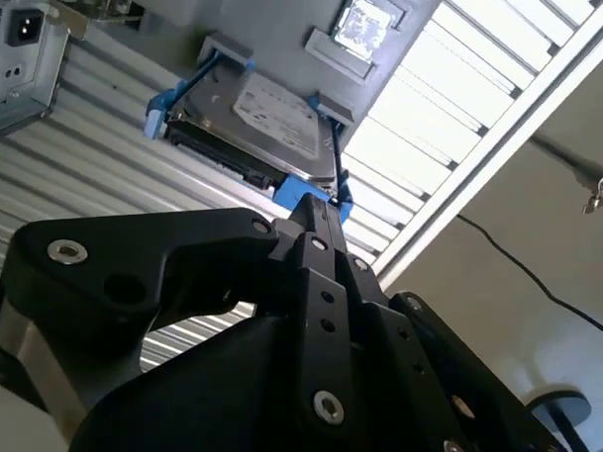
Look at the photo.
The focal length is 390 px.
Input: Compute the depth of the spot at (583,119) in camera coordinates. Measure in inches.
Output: 41.1in
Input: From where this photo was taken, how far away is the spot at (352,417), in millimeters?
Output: 63mm
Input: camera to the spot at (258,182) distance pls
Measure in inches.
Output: 8.5in
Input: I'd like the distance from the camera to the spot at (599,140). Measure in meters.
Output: 1.074m
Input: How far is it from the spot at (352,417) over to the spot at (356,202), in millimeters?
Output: 337mm
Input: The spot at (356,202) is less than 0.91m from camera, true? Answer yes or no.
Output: yes
